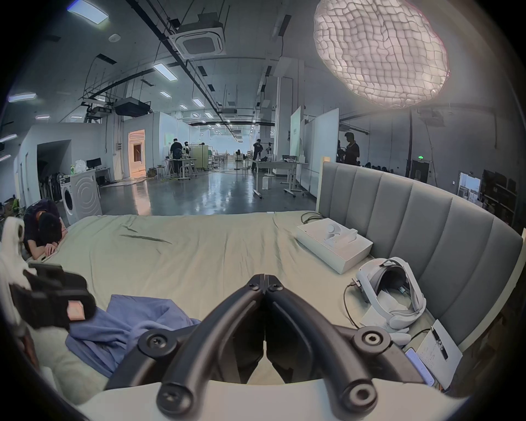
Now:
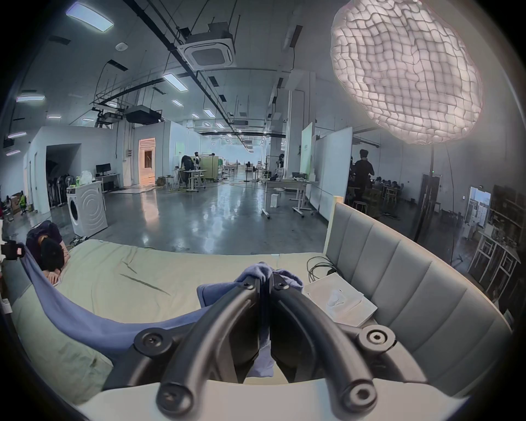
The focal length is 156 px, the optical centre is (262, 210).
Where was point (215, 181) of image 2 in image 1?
[206, 169]
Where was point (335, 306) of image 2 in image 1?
[331, 238]
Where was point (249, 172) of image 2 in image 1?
[240, 161]
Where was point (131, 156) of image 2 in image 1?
[121, 149]
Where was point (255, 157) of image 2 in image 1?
[244, 147]
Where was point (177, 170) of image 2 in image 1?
[168, 160]
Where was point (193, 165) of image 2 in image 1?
[183, 154]
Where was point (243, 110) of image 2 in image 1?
[232, 99]
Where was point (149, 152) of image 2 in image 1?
[139, 145]
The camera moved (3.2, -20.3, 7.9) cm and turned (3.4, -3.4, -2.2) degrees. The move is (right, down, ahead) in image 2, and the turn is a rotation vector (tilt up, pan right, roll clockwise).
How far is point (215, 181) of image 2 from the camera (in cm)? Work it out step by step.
In image 1: (206, 169)
Lens distortion: small
Without the rotation = (206, 169) rotated by (-3.4, 3.4, 2.2) degrees = (218, 178)
Disparity in x = 218 - 215 = 3 px, too small to triangulate
Estimated depth: about 638.6 cm
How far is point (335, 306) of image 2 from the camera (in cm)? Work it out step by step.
In image 1: (331, 238)
Lens distortion: too large to triangulate
Estimated depth: about 46.7 cm
